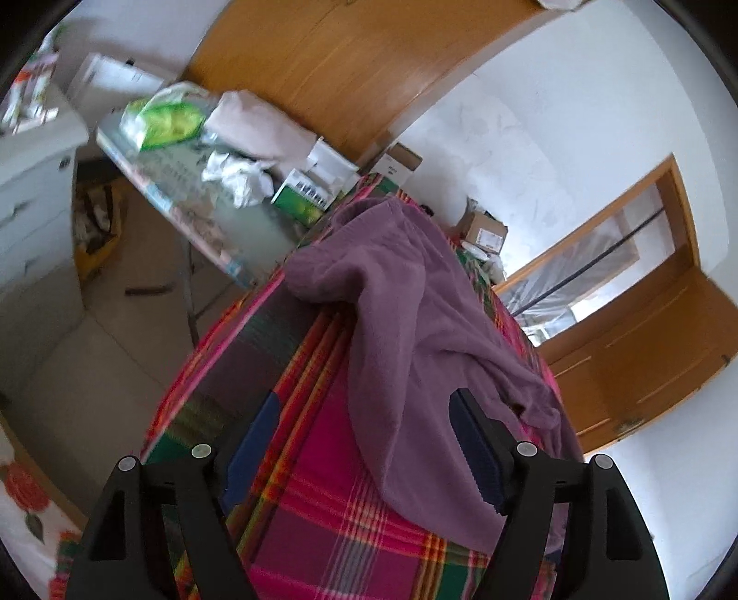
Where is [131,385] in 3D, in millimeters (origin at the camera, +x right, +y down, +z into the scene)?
(-636, 184, 558)

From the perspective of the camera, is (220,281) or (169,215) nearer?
(169,215)

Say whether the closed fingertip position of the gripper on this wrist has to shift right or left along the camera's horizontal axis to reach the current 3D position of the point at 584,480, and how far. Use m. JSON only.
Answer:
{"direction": "right", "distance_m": 0.063}

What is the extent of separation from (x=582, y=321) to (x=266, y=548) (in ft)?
7.81

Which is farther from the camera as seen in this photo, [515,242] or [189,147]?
[515,242]

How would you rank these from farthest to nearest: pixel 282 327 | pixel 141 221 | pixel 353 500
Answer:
pixel 141 221, pixel 282 327, pixel 353 500

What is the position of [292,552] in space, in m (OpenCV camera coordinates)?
(-0.038, 0.118, 0.103)

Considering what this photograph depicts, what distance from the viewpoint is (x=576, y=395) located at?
1399 millimetres

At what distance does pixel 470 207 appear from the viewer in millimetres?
1283

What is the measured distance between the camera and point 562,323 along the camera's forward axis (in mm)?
1882

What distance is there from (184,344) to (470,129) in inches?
57.53

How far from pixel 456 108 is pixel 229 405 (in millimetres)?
1444

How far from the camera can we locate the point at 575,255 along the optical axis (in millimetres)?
1529

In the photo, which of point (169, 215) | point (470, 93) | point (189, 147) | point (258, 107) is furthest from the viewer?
point (470, 93)

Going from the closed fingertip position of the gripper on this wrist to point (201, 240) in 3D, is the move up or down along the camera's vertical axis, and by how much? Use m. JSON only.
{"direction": "up", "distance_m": 0.132}

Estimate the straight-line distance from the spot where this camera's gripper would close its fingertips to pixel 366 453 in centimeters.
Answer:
5.2

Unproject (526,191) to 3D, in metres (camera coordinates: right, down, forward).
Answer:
(0.797, -0.632, 1.174)

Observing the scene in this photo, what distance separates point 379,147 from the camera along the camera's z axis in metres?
0.97

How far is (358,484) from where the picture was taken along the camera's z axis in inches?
6.02

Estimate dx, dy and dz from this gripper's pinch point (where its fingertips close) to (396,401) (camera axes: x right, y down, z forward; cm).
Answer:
(1.6, 1.0, 1.5)

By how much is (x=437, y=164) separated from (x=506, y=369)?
1.21m

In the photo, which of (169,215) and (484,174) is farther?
(484,174)

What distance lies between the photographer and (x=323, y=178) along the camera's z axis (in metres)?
0.43

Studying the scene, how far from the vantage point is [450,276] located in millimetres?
323

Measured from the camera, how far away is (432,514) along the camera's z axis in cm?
16.7

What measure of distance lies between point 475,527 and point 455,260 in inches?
12.94

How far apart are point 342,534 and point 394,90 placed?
91.5 cm
